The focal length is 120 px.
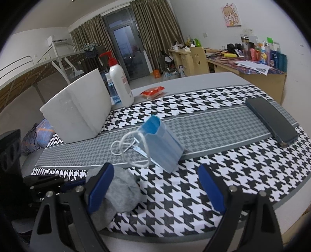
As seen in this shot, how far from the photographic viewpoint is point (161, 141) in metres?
0.131

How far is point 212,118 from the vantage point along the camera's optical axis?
0.236 m

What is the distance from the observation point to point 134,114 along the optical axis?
0.333 m

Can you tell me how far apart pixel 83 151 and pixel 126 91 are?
0.225 meters

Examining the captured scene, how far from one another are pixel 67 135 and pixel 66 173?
0.429 ft

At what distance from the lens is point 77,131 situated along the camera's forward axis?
0.287 meters

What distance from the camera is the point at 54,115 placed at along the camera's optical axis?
0.245 meters

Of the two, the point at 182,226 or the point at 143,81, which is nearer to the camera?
the point at 182,226

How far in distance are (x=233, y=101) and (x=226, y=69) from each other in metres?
0.522

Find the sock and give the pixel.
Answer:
[121,192]

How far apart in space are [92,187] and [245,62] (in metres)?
0.972

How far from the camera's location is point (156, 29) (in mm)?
2531

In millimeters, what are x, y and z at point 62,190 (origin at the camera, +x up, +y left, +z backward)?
(-78, 124, -108)

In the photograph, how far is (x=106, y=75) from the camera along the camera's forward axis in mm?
372

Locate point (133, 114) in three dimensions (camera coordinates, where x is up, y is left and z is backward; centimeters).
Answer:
(5.2, 6.5, -33.9)

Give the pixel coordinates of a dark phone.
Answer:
(272, 120)

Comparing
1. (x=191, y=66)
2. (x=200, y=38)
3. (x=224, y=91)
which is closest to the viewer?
(x=224, y=91)

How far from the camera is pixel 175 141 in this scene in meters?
0.155

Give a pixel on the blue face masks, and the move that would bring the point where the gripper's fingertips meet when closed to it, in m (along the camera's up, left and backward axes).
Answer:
[161, 145], offset (0.021, -0.005, -0.006)
